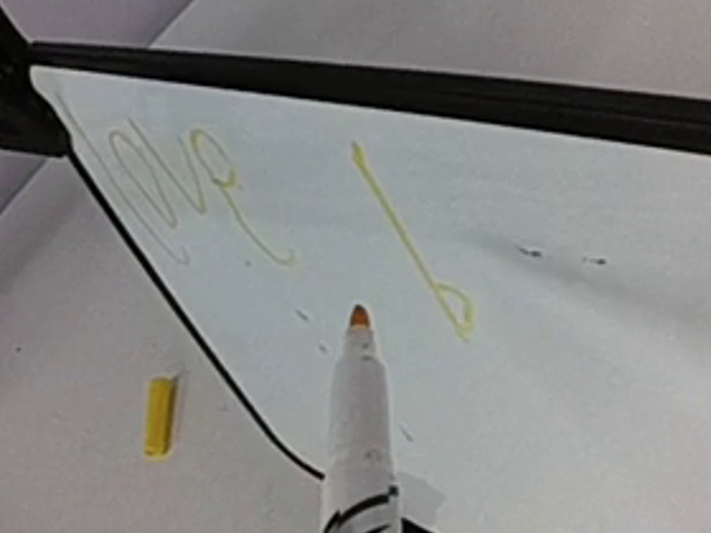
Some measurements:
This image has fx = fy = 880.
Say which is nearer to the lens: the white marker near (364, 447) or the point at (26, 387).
white marker near (364, 447)
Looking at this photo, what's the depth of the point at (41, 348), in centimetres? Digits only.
55.0
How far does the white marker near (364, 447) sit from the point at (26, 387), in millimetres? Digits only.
480
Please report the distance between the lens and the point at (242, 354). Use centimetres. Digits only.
30.2
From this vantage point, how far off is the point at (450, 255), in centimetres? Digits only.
16.3
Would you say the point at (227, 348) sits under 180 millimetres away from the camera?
no
